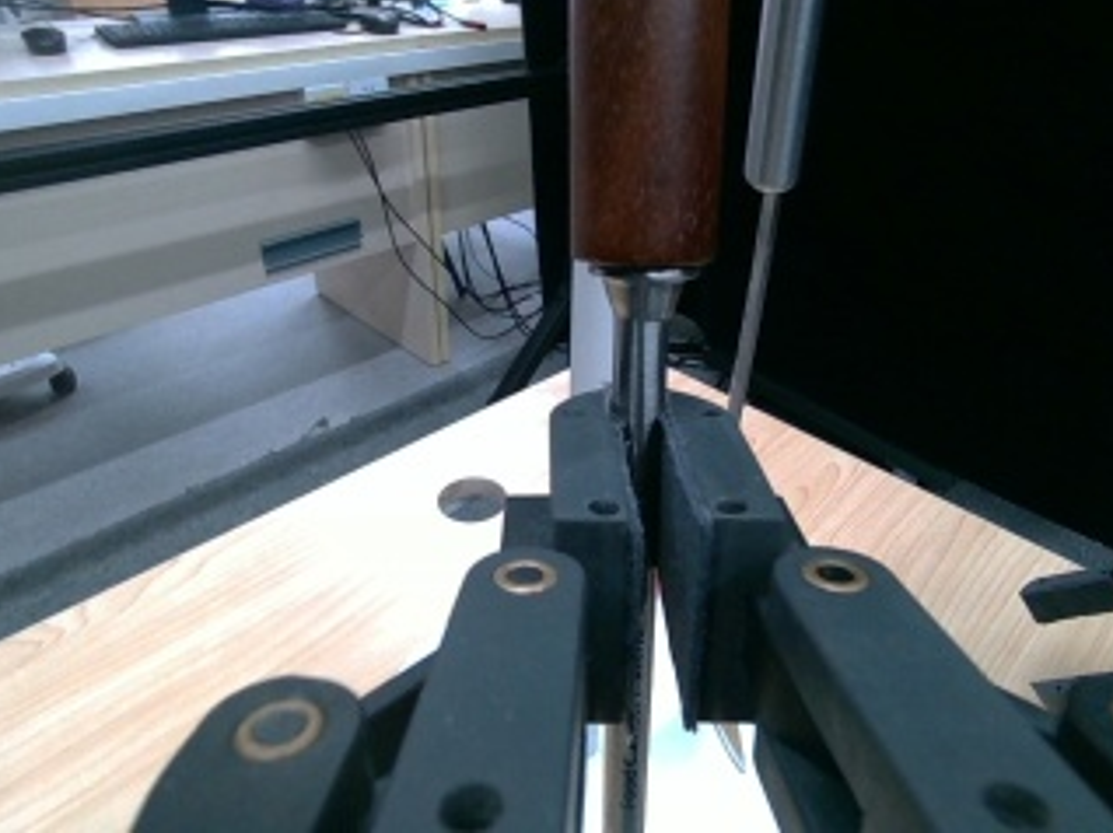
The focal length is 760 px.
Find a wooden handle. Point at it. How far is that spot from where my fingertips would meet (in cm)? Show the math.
Where the fingertips would meet: pixel (622, 463), depth ≈ 11.4 cm
Wooden handle: pixel (645, 36), depth ≈ 8.7 cm
Ahead = object depth − fingertip depth = 8.7 − 11.4 = -2.7 cm
Right of the fingertips ≈ 0.0 cm
Down from the fingertips ≈ -5.1 cm
Straight-line distance = √(ahead² + right² + down²) = √((-2.7)² + 0.0² + (-5.1)²) = 5.8 cm
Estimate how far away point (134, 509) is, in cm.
140.0
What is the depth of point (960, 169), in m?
1.079
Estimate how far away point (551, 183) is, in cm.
141.7
